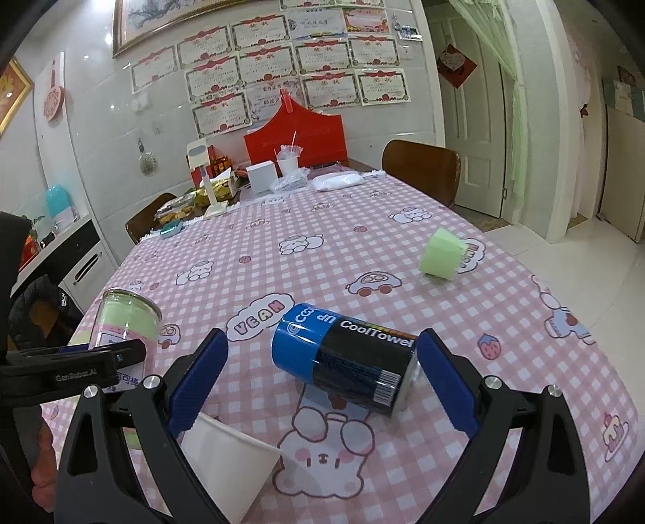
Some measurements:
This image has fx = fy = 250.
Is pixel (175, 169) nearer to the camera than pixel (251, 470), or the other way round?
pixel (251, 470)
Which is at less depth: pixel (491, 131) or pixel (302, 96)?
pixel (302, 96)
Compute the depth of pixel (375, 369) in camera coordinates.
14.6 centimeters
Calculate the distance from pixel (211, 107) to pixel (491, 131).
201.6 centimeters
